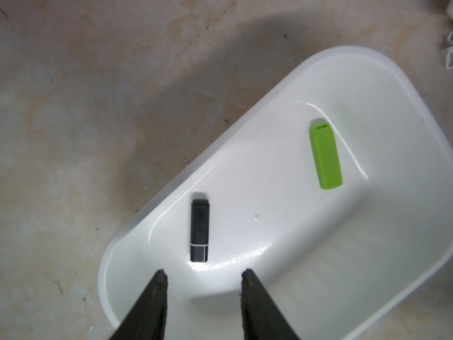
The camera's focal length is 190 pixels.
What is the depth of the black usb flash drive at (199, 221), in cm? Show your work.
True size ~ 5.8 cm
Edge pixels: (198, 262), (200, 198)
Apparent size = sqrt((200 - 198)**2 + (262 - 198)**2) = 64 px
Distance from the camera = focal length * true size / apparent size = 190 * 5.8 / 64 = 17.2 cm
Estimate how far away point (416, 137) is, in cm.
12.2
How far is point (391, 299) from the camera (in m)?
0.125
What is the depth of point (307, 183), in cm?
18.5
